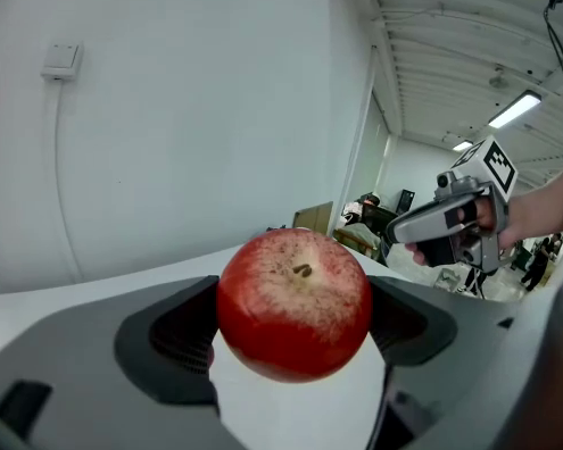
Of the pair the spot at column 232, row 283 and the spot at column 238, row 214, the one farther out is the spot at column 238, row 214.
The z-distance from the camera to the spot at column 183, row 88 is 34.6 cm.
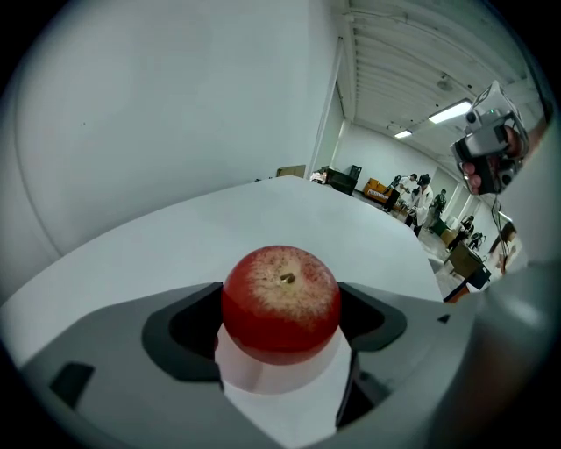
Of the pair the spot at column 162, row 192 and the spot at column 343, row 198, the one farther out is the spot at column 343, row 198.
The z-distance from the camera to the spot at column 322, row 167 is 330.9 cm.
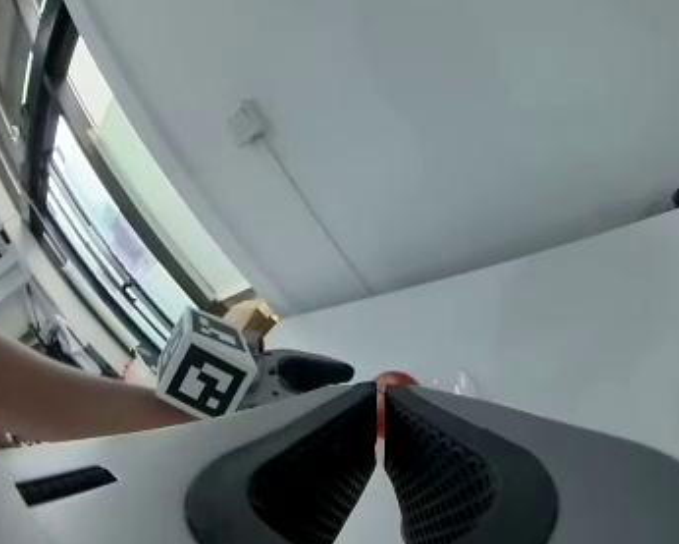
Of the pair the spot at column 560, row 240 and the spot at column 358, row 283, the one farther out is the spot at column 358, row 283.
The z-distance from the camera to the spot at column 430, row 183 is 56.4 cm.
